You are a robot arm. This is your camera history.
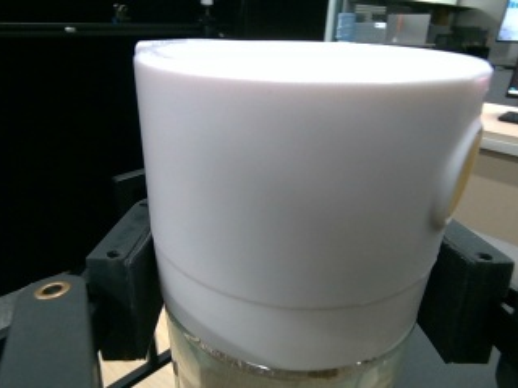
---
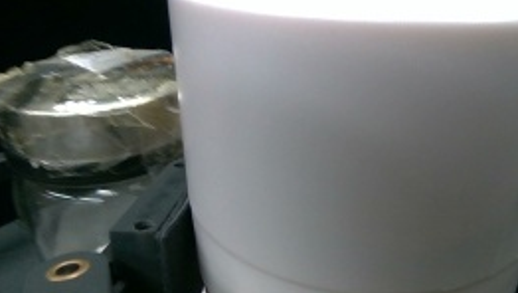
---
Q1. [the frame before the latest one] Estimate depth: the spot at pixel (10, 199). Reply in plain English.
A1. The camera is 0.91 m from the spot at pixel (10, 199).

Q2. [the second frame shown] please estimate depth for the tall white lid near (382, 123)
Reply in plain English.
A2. 0.05 m or so.

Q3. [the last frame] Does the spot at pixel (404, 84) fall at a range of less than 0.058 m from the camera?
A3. Yes

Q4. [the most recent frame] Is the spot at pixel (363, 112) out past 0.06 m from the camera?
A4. No

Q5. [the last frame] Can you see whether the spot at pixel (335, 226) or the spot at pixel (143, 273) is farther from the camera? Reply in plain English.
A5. The spot at pixel (143, 273), it's more distant.

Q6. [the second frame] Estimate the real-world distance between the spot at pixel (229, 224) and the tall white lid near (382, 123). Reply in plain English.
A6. That's roughly 0.03 m.

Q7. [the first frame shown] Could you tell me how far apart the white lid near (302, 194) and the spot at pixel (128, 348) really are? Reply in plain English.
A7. Around 0.05 m, point to point.

